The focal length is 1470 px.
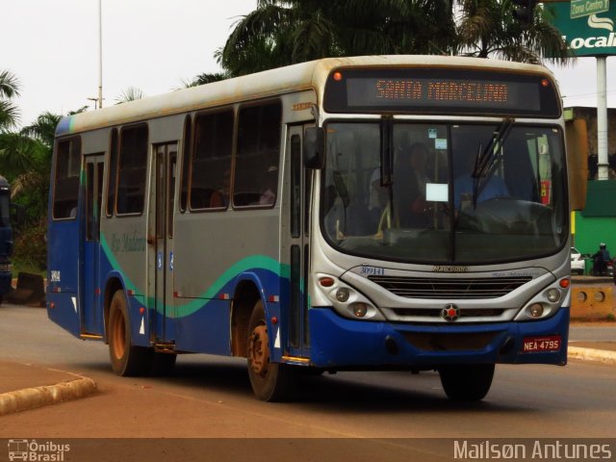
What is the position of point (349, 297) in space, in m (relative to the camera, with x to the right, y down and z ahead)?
(0.35, 0.56, 12.36)

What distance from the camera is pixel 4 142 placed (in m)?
54.6

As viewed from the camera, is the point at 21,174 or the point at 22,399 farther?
the point at 21,174

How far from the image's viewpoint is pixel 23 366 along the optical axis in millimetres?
15938

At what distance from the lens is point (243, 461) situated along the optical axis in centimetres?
966

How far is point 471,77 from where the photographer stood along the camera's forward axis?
1305cm

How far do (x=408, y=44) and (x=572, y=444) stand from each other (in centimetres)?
3064

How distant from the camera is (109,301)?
58.6 feet

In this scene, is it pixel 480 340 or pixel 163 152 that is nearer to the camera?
pixel 480 340

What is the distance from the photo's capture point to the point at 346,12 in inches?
1608

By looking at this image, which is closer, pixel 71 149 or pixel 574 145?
pixel 574 145

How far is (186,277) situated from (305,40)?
24.7 metres

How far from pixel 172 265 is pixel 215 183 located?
149 cm

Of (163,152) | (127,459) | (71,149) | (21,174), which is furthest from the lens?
(21,174)

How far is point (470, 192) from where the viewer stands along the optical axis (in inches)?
501

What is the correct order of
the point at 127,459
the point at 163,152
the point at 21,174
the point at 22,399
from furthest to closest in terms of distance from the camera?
the point at 21,174
the point at 163,152
the point at 22,399
the point at 127,459

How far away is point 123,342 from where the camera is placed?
17.3m

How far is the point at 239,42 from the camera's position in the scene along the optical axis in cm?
4212

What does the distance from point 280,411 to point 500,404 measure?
90.6 inches

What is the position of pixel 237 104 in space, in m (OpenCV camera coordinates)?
(-0.70, -1.25, 14.47)

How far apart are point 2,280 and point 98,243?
16.5 m

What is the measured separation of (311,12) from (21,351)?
2256cm

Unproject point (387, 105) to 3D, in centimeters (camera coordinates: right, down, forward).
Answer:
(69, -109, 1273)
